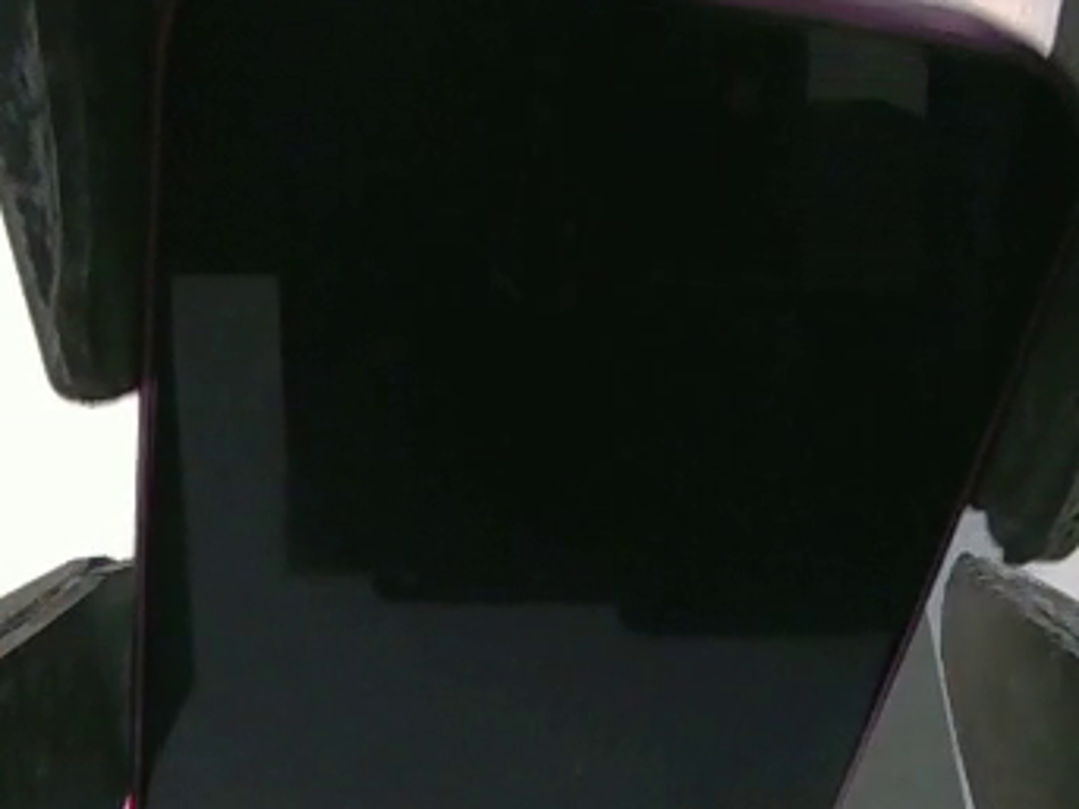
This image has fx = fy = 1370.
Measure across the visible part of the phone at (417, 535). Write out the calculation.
Actual size: about 7.1 cm
Opposite edges: (142, 497), (924, 607)
Size in pixels = sqrt((924 - 142)^2 + (607 - 497)^2) = 790 px
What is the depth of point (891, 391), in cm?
11.7
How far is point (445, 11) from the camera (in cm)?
10.3
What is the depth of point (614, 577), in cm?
12.5
